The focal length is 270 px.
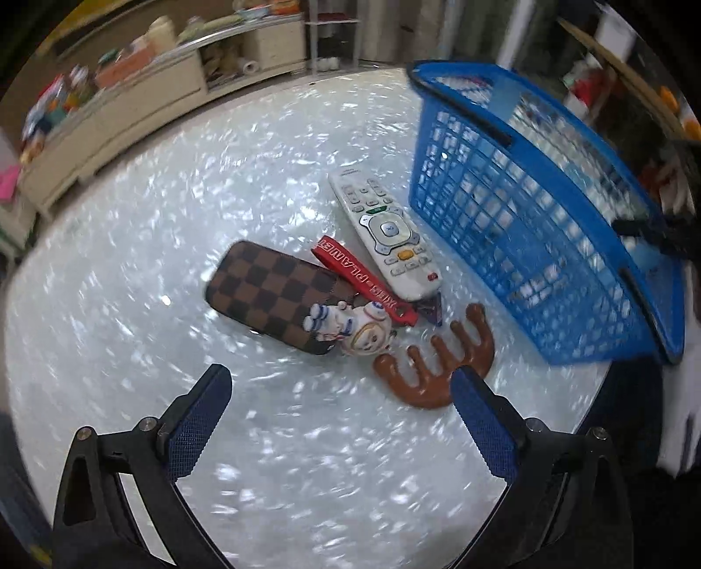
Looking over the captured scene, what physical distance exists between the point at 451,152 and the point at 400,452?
22.1 cm

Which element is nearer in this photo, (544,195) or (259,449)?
(544,195)

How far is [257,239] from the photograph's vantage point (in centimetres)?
23.8

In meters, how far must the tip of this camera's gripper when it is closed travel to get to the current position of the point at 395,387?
0.069

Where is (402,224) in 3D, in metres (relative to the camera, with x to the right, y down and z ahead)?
(0.049, -0.057, 0.219)

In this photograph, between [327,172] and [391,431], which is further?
[327,172]

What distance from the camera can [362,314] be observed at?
6.96 inches

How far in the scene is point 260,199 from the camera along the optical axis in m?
0.257

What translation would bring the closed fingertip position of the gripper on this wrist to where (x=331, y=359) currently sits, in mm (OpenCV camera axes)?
(-9, 17, 69)

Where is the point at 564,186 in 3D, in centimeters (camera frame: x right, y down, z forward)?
(11.2, -5.4, 9.5)

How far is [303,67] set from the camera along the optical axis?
48.61 inches

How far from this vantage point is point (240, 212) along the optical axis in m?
0.250

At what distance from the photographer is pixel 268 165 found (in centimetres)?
27.7

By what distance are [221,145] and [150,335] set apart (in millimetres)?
256

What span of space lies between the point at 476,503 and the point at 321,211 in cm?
30.4

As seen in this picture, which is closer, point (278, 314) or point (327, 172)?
point (278, 314)

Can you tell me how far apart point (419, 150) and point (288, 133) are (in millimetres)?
201

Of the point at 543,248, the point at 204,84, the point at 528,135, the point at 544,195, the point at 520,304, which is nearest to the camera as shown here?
the point at 544,195

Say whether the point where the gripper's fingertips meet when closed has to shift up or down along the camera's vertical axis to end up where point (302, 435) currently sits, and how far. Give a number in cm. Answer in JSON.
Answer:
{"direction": "down", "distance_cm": 7.1}

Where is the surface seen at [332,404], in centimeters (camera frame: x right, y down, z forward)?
(-0.9, 8.4, 18.6)

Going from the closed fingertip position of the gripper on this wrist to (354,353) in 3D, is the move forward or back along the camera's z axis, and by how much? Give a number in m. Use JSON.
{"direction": "forward", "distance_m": 0.051}

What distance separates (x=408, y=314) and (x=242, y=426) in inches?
6.04

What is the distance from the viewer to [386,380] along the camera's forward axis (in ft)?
0.598

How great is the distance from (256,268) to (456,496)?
24.7 centimetres

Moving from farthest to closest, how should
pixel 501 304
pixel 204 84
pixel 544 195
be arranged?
pixel 204 84 → pixel 501 304 → pixel 544 195

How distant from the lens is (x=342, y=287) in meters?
0.198

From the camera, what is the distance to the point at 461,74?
164 mm
